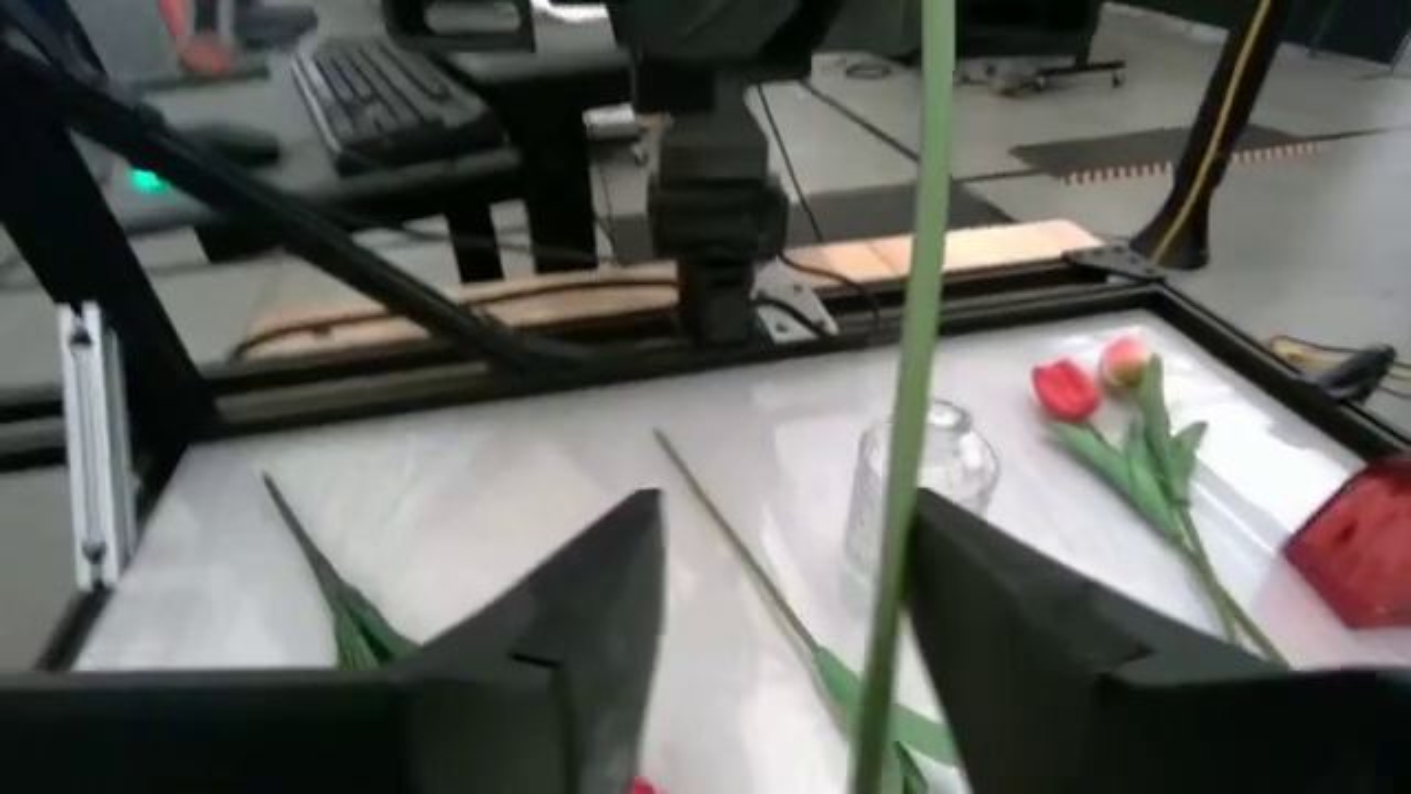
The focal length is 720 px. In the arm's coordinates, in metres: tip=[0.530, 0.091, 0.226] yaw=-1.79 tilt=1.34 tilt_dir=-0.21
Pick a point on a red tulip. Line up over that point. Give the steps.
Red tulip: at (1070, 398)
Where the gripper would land: below the picture
Offset right in the picture ~ 0.214 m
Offset up in the picture ~ 0.302 m
Picture right, in the arm's axes = (cos(yaw), sin(yaw)) = (cos(-1.79), sin(-1.79)) = (-0.217, -0.976)
Picture up, in the arm's axes = (-sin(yaw), cos(yaw)) = (0.976, -0.217)
Move = offset right * picture right + offset up * picture up = 0.214 * (-0.217, -0.976) + 0.302 * (0.976, -0.217) = (0.248, -0.274) m
Target = tip + move = (0.530, 0.091) + (0.248, -0.274) = (0.778, -0.183) m
Length of the move = sqrt(0.248**2 + (-0.274)**2) = 0.370 m
Lined up to begin with (within 0.02 m)? 0.370 >= 0.02, so no
